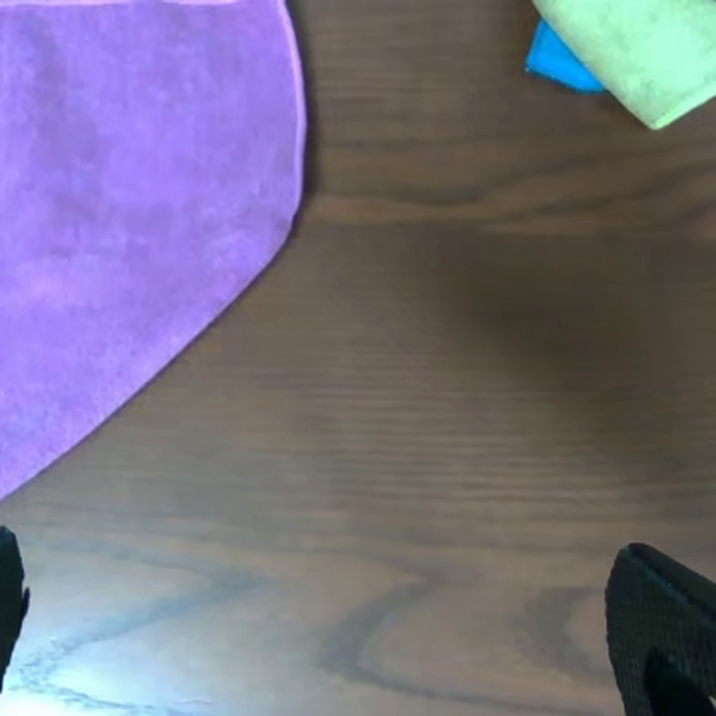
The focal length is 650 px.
How far ahead of your fingertips is the lime-green cloth at column 669, row 50, counting only the way the gripper faces? No need to be exact. about 0.30 metres
Is the purple cloth at column 28, row 187 still farther away than 0.13 metres along the line the tool tip is pointing? Yes or no? yes
How much lateral travel brings the tool tip in line with the purple cloth at column 28, row 187? No need to be exact. left: 0.15 metres
Sideways and up-down adjustment to point the claw at the lime-green cloth at column 669, row 50? No need to be exact. right: 0.18 metres, up: 0.08 metres
